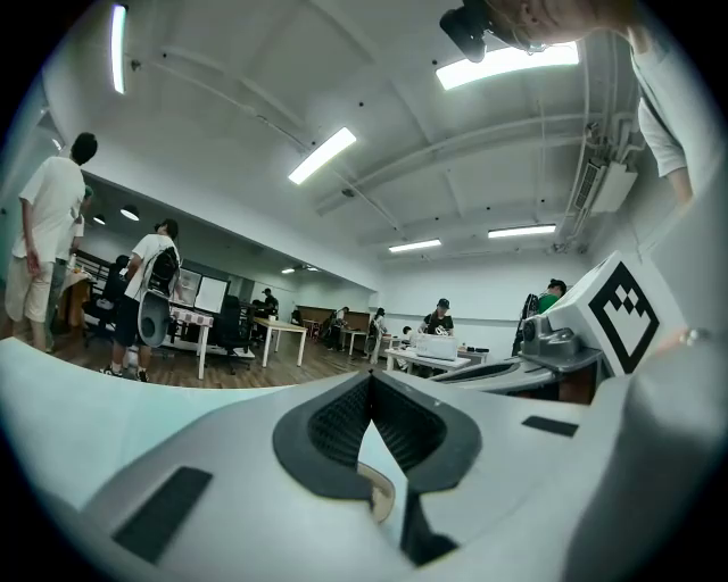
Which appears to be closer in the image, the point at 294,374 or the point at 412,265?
the point at 294,374

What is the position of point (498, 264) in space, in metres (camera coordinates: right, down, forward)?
(3.073, -0.574, 3.406)

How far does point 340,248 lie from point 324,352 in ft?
9.050

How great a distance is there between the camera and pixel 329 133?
78.19 inches

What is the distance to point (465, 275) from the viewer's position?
3.872 metres

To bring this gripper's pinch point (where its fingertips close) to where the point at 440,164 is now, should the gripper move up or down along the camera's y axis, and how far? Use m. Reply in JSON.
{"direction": "up", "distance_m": 1.800}

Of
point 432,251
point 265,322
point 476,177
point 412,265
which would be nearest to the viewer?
point 476,177

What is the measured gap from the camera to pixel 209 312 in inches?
61.17

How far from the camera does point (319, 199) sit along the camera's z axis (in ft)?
11.228

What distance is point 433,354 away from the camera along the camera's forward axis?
167.1 centimetres

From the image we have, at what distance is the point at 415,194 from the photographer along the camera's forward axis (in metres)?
2.871

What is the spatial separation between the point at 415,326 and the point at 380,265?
2.254 metres

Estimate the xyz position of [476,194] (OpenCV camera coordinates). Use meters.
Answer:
(1.918, -1.655, 2.497)

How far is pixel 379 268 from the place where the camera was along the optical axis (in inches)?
215.39

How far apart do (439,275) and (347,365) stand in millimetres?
3163

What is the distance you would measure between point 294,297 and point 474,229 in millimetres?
5823

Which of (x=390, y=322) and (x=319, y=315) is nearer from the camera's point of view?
(x=390, y=322)

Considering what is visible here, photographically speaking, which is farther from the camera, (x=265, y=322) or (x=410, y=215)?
(x=410, y=215)

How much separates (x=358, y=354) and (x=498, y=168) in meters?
5.200

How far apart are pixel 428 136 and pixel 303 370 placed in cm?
403.3

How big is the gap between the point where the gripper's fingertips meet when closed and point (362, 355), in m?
5.023

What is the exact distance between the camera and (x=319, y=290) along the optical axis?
5.936 m

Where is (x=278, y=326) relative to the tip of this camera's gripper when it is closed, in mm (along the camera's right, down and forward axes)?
(-1501, 588, 2561)

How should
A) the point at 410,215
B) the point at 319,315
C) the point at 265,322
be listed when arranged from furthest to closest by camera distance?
the point at 319,315
the point at 410,215
the point at 265,322

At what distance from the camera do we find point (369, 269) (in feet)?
16.673

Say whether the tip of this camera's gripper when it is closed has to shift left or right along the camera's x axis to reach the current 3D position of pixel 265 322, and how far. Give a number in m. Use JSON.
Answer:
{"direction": "left", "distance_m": 1.794}

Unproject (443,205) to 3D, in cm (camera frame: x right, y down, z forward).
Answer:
(146.5, -161.4, 295.1)
